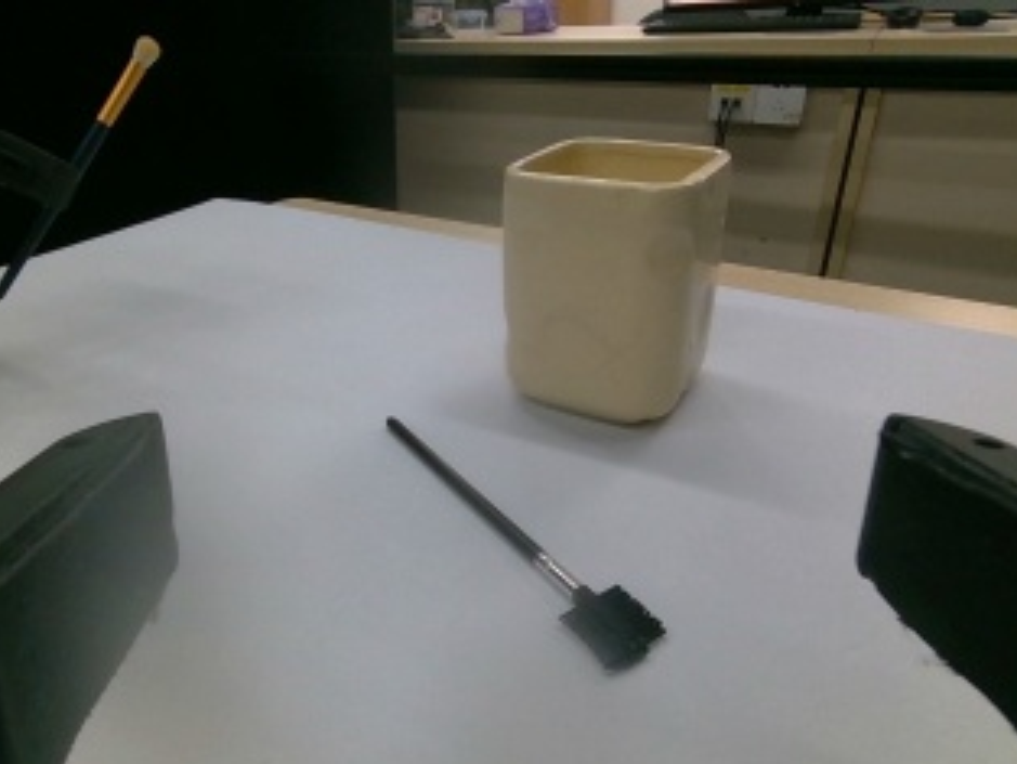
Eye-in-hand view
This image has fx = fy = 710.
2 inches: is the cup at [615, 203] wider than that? Yes
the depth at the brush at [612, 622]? 22.0 centimetres
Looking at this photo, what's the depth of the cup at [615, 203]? 26.9 centimetres
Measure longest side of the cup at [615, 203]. 13.3 centimetres
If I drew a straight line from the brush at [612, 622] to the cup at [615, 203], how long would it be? 15.3 centimetres
